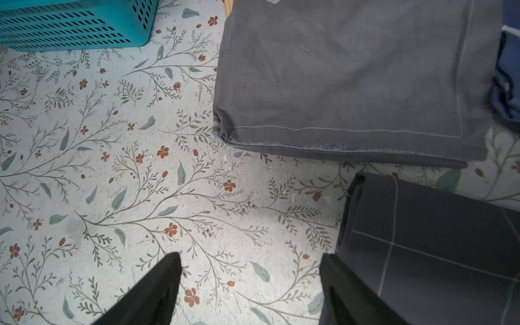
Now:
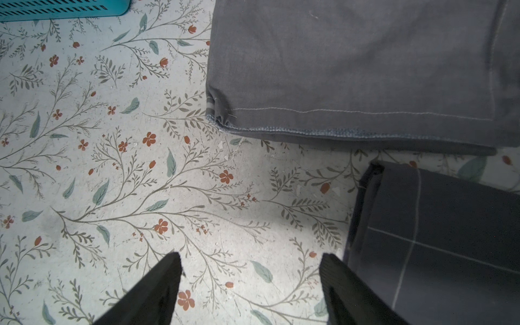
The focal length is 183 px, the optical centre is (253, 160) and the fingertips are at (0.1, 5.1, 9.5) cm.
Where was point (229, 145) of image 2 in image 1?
[232, 157]
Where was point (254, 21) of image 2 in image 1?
[254, 52]
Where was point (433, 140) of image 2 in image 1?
[408, 154]
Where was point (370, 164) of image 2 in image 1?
[355, 175]
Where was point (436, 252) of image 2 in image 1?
[412, 252]
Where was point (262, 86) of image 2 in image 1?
[261, 107]
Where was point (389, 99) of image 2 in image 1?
[370, 118]
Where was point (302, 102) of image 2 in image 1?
[295, 121]
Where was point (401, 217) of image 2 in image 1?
[381, 222]
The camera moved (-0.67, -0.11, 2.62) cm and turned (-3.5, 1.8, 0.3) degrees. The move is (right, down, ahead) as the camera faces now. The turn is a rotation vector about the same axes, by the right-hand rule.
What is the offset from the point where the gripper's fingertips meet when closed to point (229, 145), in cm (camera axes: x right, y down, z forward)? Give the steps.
Match in image 1: (232, 157)
Lens distortion: small
Without the rotation = (232, 157) rotated by (3.5, -1.8, -0.3) degrees = (226, 146)
Parallax in x = 226 - 229 = -3 px, too small to triangulate
Depth by eye ≈ 20.5 cm
Right of the camera = (x - centre x) × depth / focal length = (229 - 253) × 20.5 / 183 = -2.7 cm
Down from the camera = (y - centre y) × depth / focal length = (145 - 160) × 20.5 / 183 = -1.7 cm
From the fingertips = (right, down, depth) - fingertips = (-2.7, -1.7, 20.5) - (0.1, 5.1, 9.5) = (-2.8, -6.8, 11.0) cm
Would the fingertips close on that exact spot? no
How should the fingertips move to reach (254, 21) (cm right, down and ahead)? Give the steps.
Match in image 1: (254, 52)
Lens distortion: small
Without the rotation = (254, 52) rotated by (3.5, -1.8, -0.3) degrees = (248, 36)
Parallax in y = 36 - 21 = 15 px
Pixels from centre = 36 - 160 = -124 px
Depth = (focal length × move down - pixels from centre × move ahead) / parallax = (183 × (-0.11) - (-124) × 2.62) / 15 = (-20.13 - (-324.88)) / 15 = 304.75 / 15 = 20.3 cm
Right of the camera ≈ 0.1 cm
Down from the camera ≈ -14.4 cm
From the fingertips = (right, down, depth) - fingertips = (0.1, -14.4, 20.3) - (0.1, 5.1, 9.5) = (0.0, -19.5, 10.8) cm
Would the fingertips close on that exact spot? no
